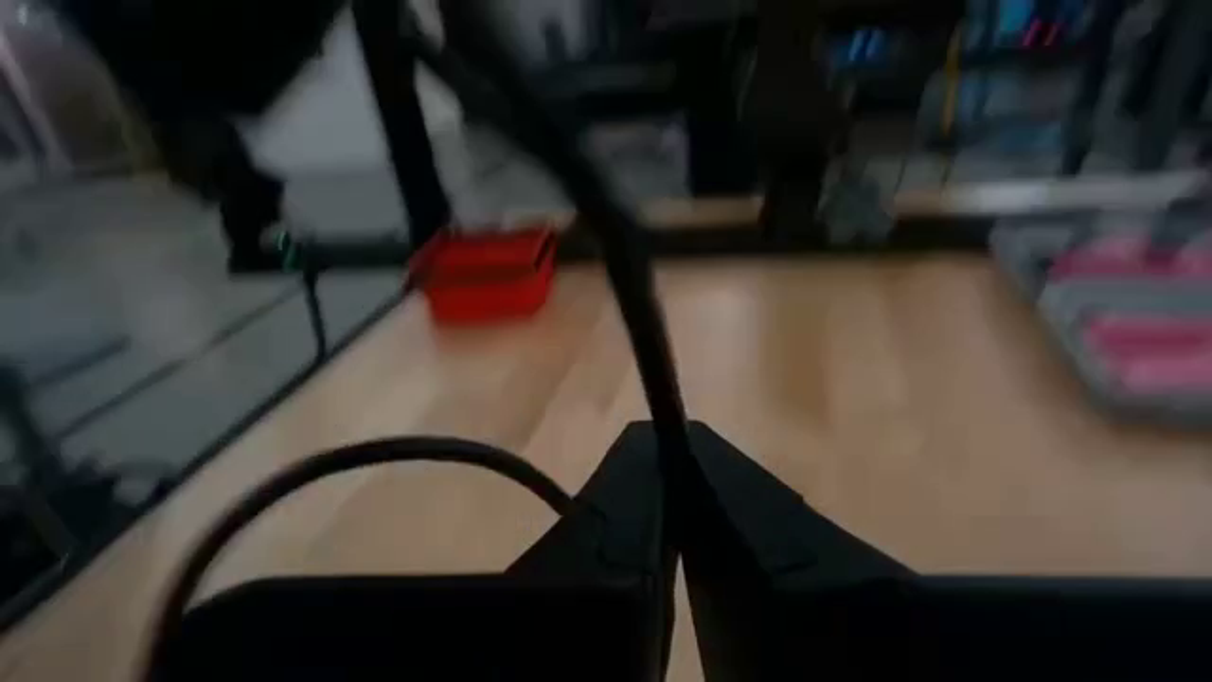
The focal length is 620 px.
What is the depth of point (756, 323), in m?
0.448
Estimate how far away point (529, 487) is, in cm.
32.2
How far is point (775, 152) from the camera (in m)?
0.514
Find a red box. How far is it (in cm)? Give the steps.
Location: (485, 273)
Edges: (419, 281), (552, 273)
Apparent size = √((552 - 419)² + (281 - 273)²) = 133 px
True size ≈ 10.7 cm
Depth = focal length × true size / apparent size = 620 × 10.7 / 133 = 49.9 cm
